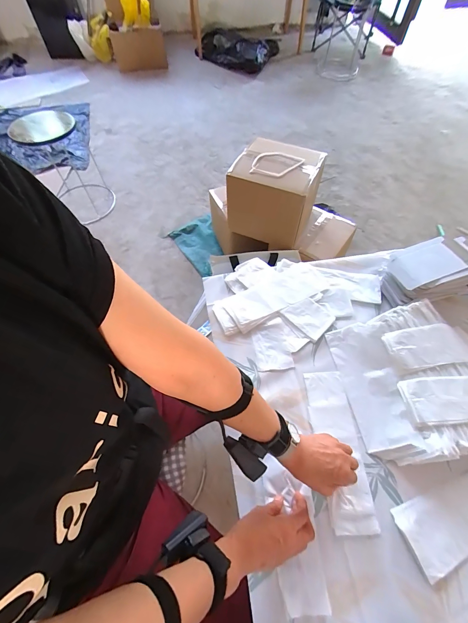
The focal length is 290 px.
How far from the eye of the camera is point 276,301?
69.5 cm

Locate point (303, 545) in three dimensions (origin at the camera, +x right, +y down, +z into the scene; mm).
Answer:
(104, 351, 433)

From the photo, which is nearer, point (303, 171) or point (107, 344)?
point (107, 344)

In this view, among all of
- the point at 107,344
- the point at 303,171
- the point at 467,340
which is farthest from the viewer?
the point at 303,171

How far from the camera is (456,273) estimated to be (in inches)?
25.13

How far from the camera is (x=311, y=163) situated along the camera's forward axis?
103.3 centimetres

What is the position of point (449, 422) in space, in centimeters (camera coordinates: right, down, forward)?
(38.1, 19.6, 51.0)

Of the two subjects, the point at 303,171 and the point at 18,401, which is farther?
the point at 303,171

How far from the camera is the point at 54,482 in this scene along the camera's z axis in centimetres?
22.0

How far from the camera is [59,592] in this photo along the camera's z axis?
342mm

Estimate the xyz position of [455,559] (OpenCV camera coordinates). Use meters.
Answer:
(0.352, 0.395, 0.459)

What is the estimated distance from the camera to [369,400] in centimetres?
58.0

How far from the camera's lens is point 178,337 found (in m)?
0.323

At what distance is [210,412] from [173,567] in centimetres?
18.5

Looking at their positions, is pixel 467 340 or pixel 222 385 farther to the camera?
pixel 467 340

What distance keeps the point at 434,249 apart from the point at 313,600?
718mm

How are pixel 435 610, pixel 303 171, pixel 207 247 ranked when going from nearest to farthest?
pixel 435 610, pixel 303 171, pixel 207 247

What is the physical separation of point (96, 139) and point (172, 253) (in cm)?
131.0

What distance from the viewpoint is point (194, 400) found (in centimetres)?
36.4

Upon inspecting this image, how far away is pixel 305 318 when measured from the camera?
679mm

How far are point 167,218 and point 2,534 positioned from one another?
162.4cm

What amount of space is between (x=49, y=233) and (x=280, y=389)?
1.638 feet

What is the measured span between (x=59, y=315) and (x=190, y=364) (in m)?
0.153
